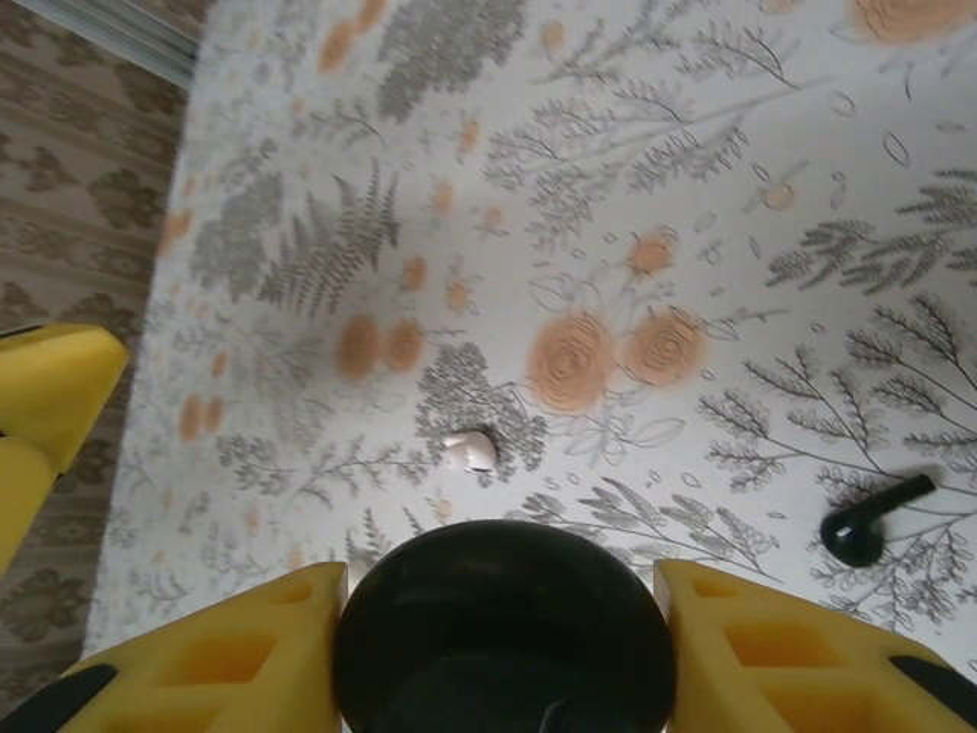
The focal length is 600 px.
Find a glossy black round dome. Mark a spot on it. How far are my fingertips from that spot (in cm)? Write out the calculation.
Where the fingertips would meet: at (500, 593), depth ≈ 9.3 cm
Glossy black round dome: at (507, 626), depth ≈ 7.2 cm
Ahead = object depth - fingertip depth = 7.2 - 9.3 = -2.1 cm
Right of the fingertips ≈ 0.1 cm
Down from the fingertips ≈ -0.4 cm
Total distance = sqrt(ahead^2 + right^2 + down^2) = sqrt((-2.1)^2 + 0.1^2 + (-0.4)^2) = 2.1 cm
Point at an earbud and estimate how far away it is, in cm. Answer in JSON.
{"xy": [852, 538], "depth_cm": 16.4}
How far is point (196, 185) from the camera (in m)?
0.562
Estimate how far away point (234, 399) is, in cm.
43.2
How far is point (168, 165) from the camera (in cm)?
68.7
